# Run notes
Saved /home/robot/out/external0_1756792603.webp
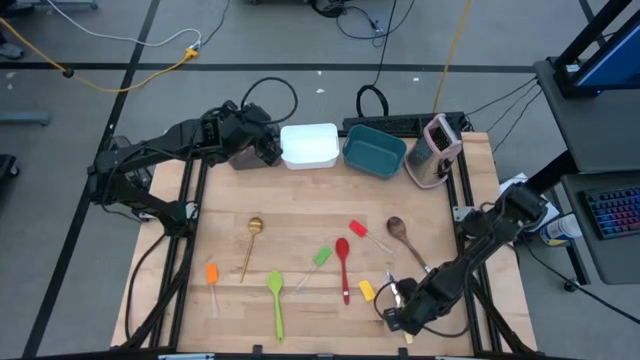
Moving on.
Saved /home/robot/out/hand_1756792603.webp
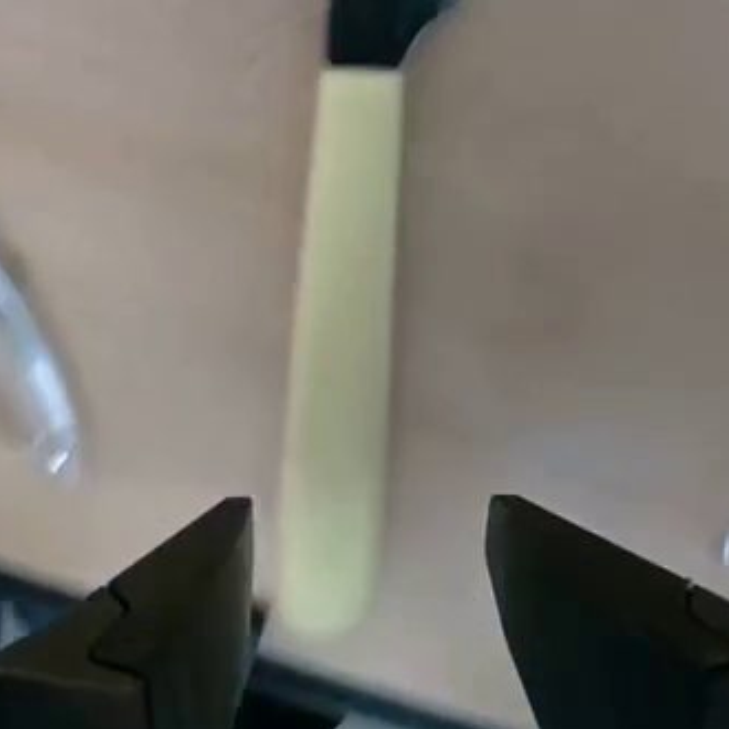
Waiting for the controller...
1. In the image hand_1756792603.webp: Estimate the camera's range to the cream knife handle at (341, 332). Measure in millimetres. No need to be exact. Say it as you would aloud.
One hundred twenty-three millimetres.
